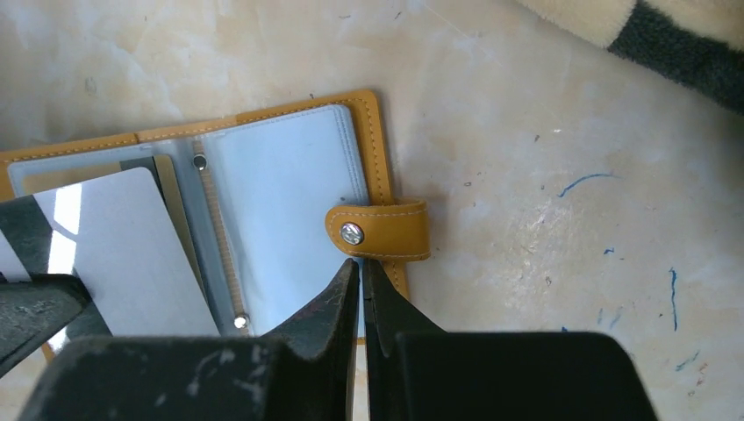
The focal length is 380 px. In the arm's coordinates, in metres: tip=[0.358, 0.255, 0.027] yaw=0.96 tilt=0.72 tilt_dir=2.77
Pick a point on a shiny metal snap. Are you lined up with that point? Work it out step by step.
Shiny metal snap: at (352, 234)
Going straight down, the gripper lands at: (367, 258)
Offset right in the picture ≈ -0.002 m
Offset up in the picture ≈ 0.015 m
Picture right, in the arm's axes = (cos(yaw), sin(yaw)) = (cos(0.96), sin(0.96)) = (0.574, 0.819)
Picture up, in the arm's axes = (-sin(yaw), cos(yaw)) = (-0.819, 0.574)
Move = offset right × picture right + offset up × picture up = -0.002 × (0.574, 0.819) + 0.015 × (-0.819, 0.574) = (-0.013, 0.007) m
Target = tip + move = (0.358, 0.255) + (-0.013, 0.007) = (0.345, 0.262) m
Length of the move = √((-0.013)² + 0.007²) = 0.015 m
Lined up (within 0.02 m)? 0.015 < 0.02, so yes
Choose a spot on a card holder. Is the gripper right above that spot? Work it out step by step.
Card holder: at (280, 205)
Going straight down, the gripper lands at: (367, 258)
Offset right in the picture ≈ -0.033 m
Offset up in the picture ≈ 0.023 m
Picture right, in the arm's axes = (cos(yaw), sin(yaw)) = (cos(0.96), sin(0.96)) = (0.574, 0.819)
Picture up, in the arm's axes = (-sin(yaw), cos(yaw)) = (-0.819, 0.574)
Move = offset right × picture right + offset up × picture up = -0.033 × (0.574, 0.819) + 0.023 × (-0.819, 0.574) = (-0.038, -0.014) m
Target = tip + move = (0.358, 0.255) + (-0.038, -0.014) = (0.320, 0.241) m
Length of the move = √((-0.038)² + (-0.014)²) = 0.040 m
Lined up (within 0.02 m)? 0.040 ≥ 0.02, so no
